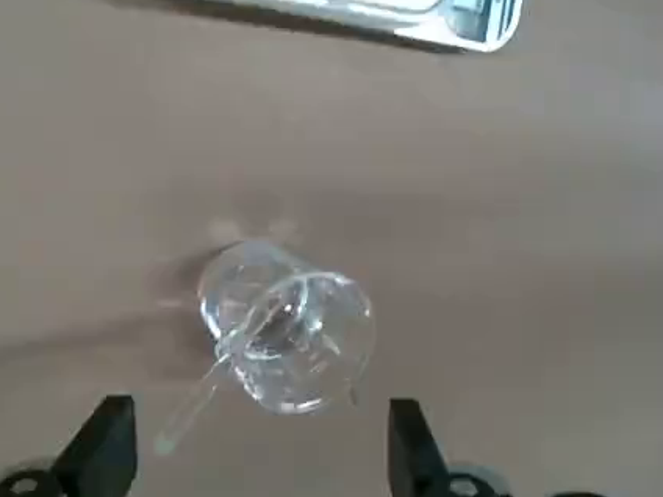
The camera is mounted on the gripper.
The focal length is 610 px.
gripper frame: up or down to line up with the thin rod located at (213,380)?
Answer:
down
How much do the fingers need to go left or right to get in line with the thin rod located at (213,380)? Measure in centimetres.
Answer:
4 to the left
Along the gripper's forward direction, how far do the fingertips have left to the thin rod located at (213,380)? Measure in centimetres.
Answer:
14
